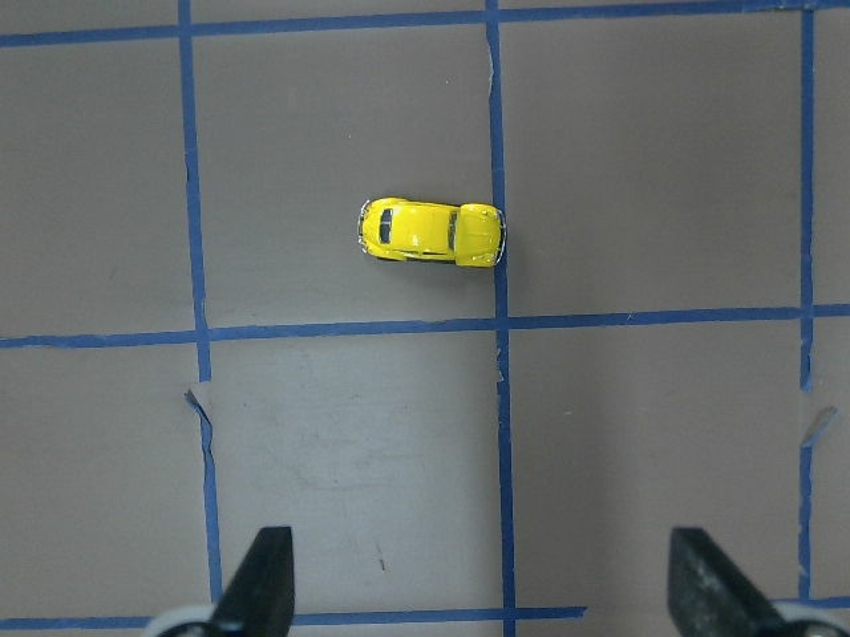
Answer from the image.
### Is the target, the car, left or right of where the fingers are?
The car? left.

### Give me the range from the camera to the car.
The camera is 17.8 inches from the car.

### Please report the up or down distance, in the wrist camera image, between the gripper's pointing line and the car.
Go 3.7 inches up.

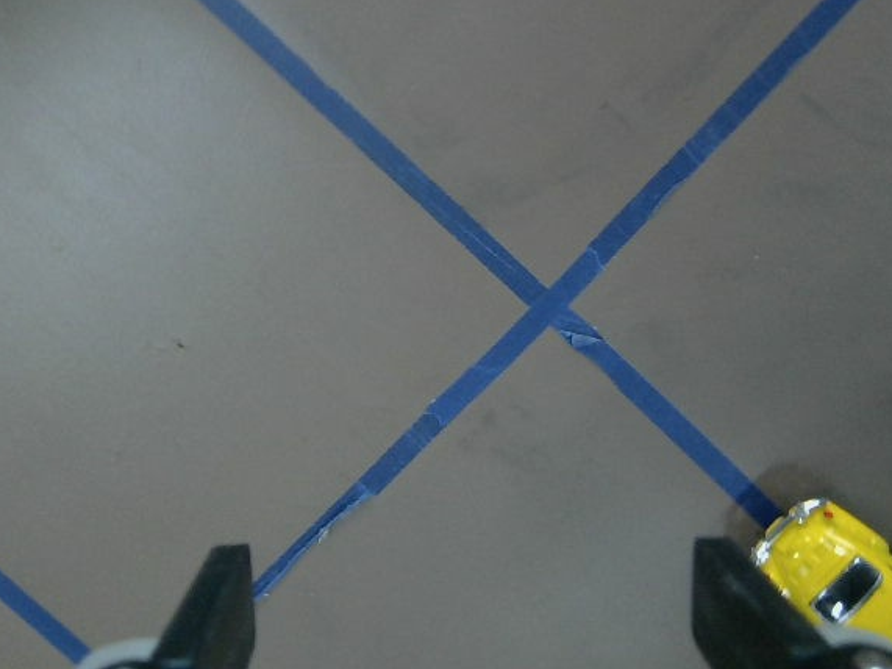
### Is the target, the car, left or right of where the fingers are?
The car? right.

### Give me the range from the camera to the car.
The camera is 10.4 inches from the car.

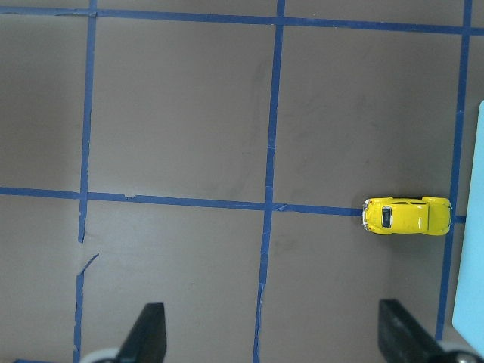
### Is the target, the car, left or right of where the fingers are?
The car? right.

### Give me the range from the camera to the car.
The camera is 16.4 inches from the car.

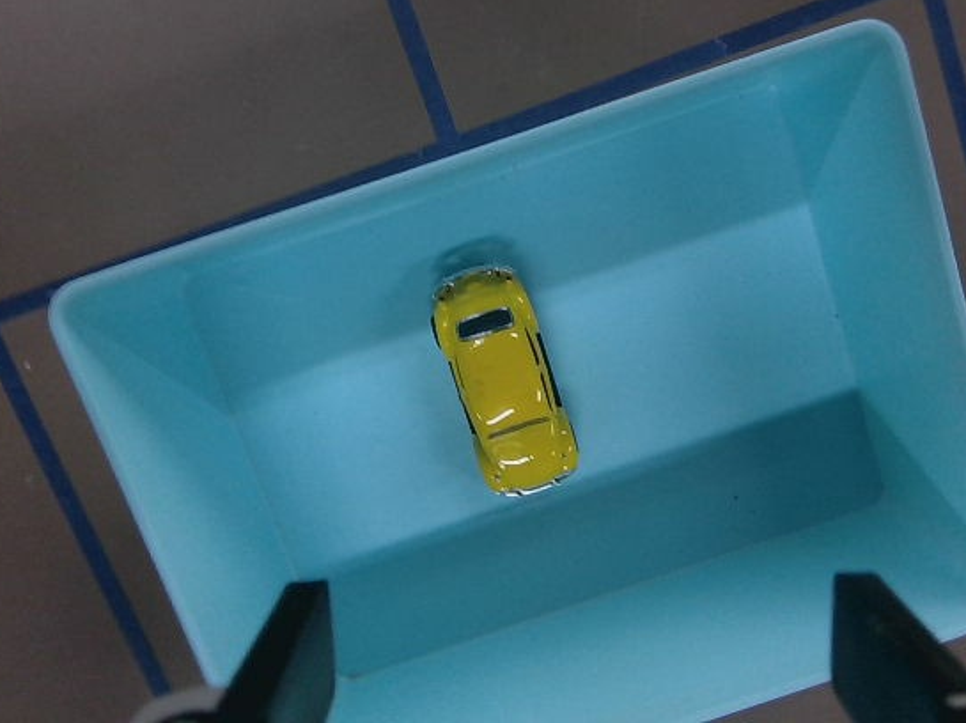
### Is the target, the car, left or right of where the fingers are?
The car? left.

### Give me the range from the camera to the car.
The camera is 14.5 inches from the car.

